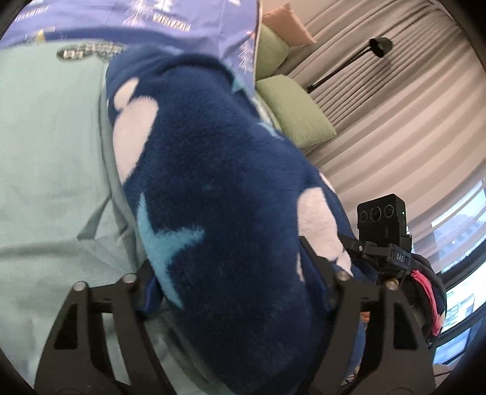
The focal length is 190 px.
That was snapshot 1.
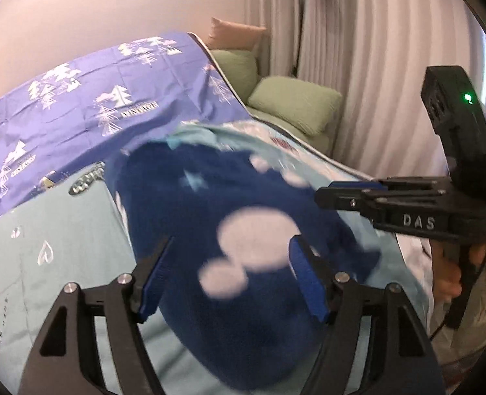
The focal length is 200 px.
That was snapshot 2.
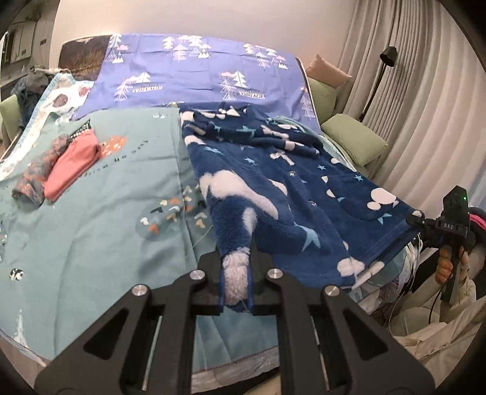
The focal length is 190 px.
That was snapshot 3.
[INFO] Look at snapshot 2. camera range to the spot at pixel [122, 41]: 750 millimetres
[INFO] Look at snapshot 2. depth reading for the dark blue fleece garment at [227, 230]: 162 millimetres
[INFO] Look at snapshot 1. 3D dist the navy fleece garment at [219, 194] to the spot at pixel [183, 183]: 18 millimetres
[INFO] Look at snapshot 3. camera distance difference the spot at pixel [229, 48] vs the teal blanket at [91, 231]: 845 millimetres
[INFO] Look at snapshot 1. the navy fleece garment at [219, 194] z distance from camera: 83 millimetres
